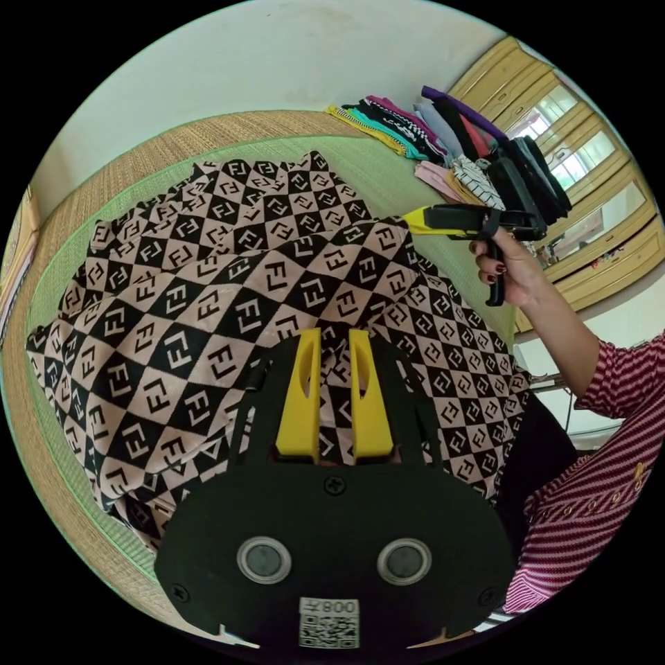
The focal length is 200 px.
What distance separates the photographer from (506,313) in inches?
15.53

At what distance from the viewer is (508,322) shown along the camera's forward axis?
382mm

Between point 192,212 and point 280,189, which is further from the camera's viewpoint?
point 280,189

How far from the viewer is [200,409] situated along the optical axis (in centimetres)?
13.9

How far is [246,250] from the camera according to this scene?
20.1 centimetres

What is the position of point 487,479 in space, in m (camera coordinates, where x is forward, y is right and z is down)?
(0.182, 0.213, 0.197)

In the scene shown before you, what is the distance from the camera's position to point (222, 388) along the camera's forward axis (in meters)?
0.15

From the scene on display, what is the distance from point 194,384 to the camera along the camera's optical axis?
0.451 feet

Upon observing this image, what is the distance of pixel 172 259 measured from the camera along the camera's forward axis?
0.557ft

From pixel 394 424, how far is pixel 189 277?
212 millimetres

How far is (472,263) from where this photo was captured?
397mm

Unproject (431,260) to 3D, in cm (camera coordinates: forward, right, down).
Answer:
(32.7, 17.8, -14.8)

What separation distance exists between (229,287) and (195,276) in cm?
4.7

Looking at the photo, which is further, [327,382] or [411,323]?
[411,323]

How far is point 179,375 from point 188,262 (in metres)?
0.13

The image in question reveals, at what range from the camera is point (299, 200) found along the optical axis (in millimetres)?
246

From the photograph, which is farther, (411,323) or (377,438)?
(411,323)

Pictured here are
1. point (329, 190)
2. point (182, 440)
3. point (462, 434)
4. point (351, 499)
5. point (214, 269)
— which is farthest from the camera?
point (329, 190)

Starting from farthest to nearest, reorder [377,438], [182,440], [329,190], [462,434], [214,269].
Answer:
[329,190], [462,434], [214,269], [182,440], [377,438]

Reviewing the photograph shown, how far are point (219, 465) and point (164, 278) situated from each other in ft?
0.62

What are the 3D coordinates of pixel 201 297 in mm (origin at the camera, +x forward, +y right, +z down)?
(153, -125, -39)

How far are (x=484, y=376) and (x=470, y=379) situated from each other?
0.04 meters

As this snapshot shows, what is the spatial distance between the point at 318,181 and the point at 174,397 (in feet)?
1.19
